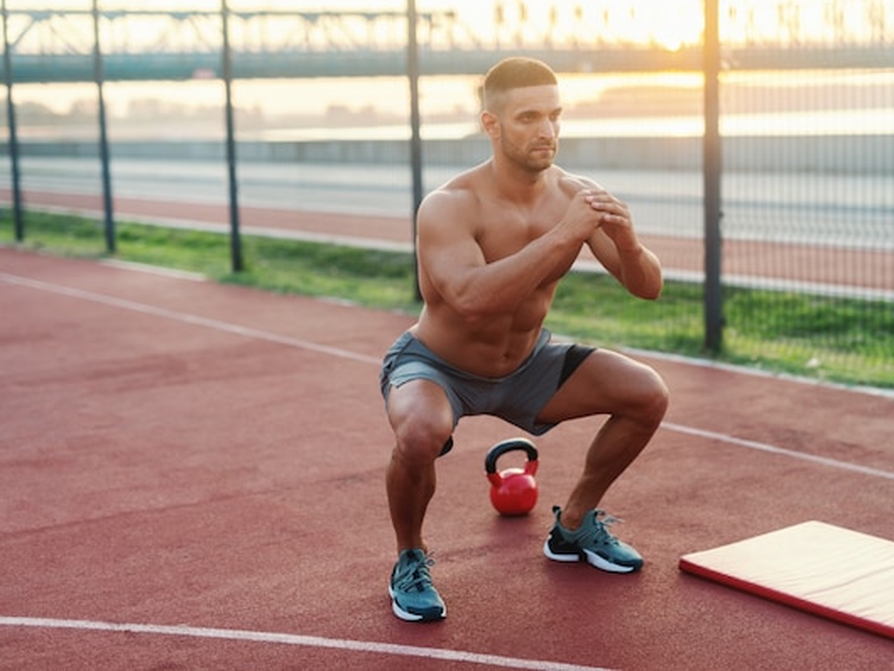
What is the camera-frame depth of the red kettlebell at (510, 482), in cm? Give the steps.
Opposite edges: (511, 438), (511, 516)
Actual span across the line of sight ~ 34.3 cm
Span in pixels = 516 - 438 = 78 px
Focal length ~ 1450 px
Depth = focal length * actual span / span in pixels = 1450 * 34.3 / 78 = 637.6 cm
